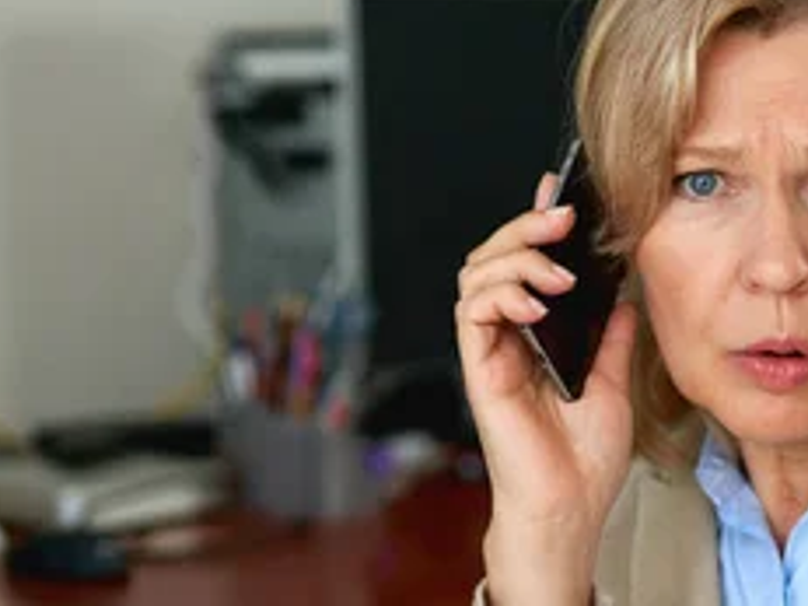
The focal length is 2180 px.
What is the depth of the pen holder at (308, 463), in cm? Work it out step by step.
Edge pixels: (224, 451), (376, 492)
Physical span: about 14.0 cm
Span in the image = sqrt((376 - 224)^2 + (492 - 451)^2) = 157 px
Distance from the camera = focal length * physical span / span in the image = 2180 * 14.0 / 157 = 194.4 cm
